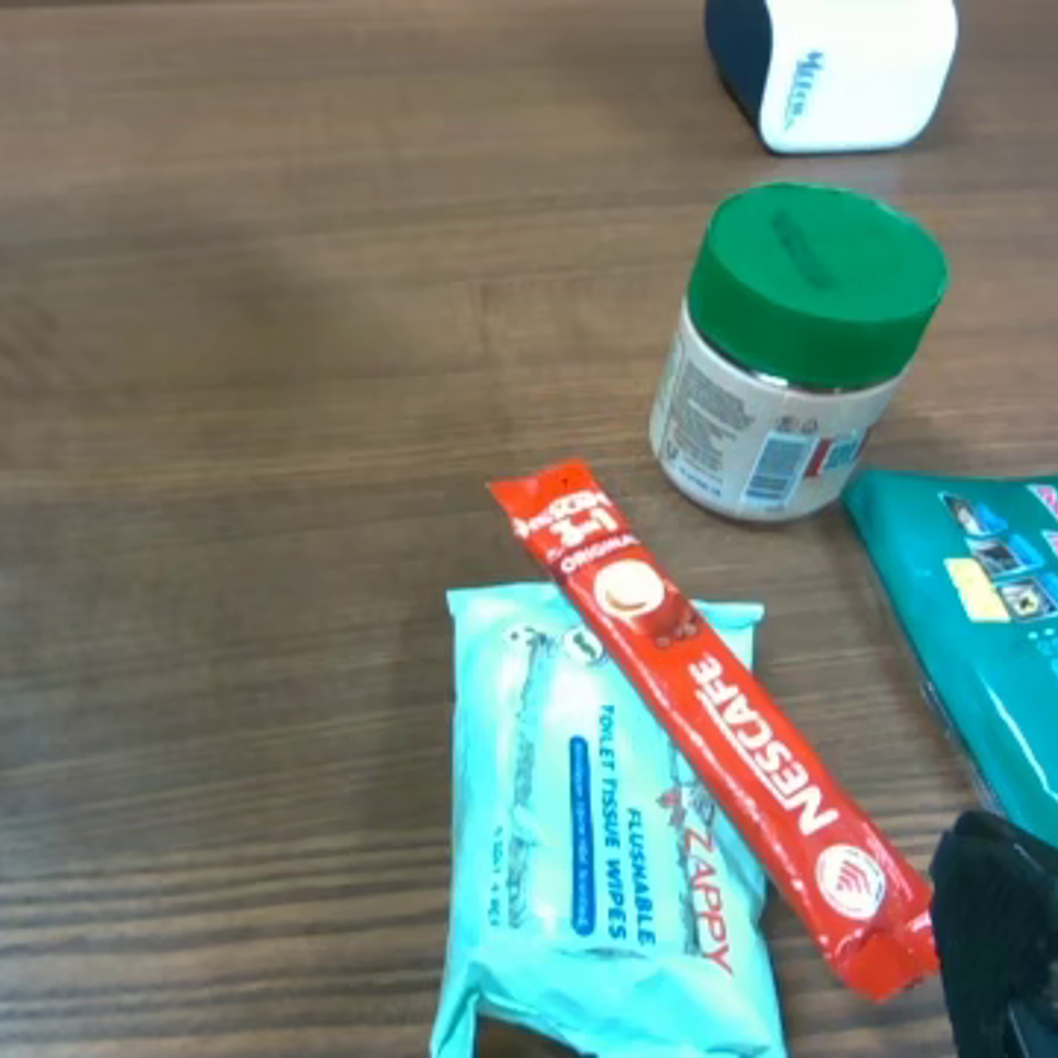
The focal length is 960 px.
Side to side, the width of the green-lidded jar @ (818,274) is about 2.4 inches.
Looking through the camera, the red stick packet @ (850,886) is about 7.8 inches away.
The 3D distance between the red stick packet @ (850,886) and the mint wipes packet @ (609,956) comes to 2.1 inches.
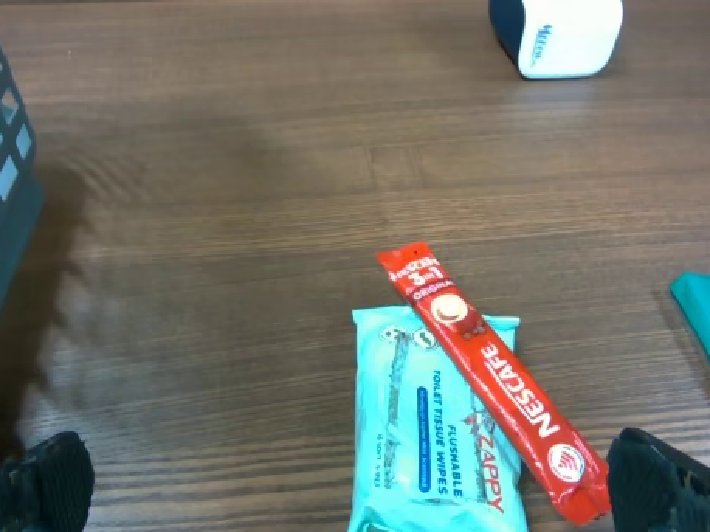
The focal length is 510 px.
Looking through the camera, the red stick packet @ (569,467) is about 7.8 inches away.
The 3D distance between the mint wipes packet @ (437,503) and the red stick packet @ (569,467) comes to 2.2 inches.
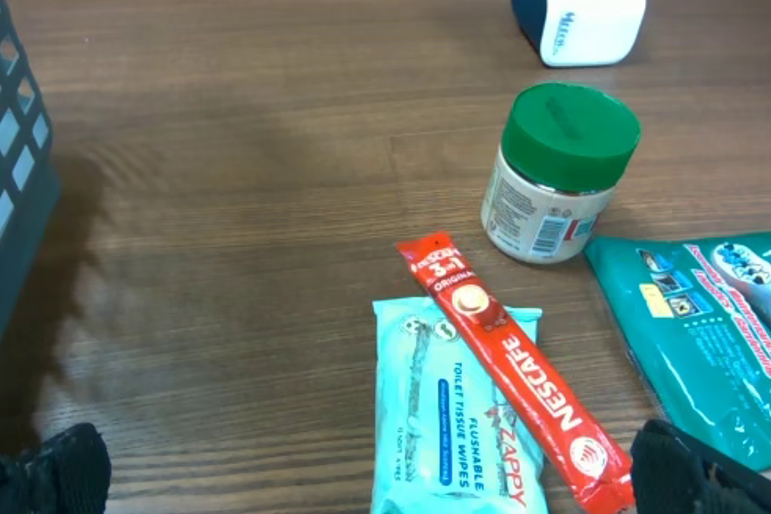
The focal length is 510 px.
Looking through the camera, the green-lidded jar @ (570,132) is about 9.9 inches away.
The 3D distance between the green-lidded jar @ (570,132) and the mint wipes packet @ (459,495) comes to 7.0 inches.
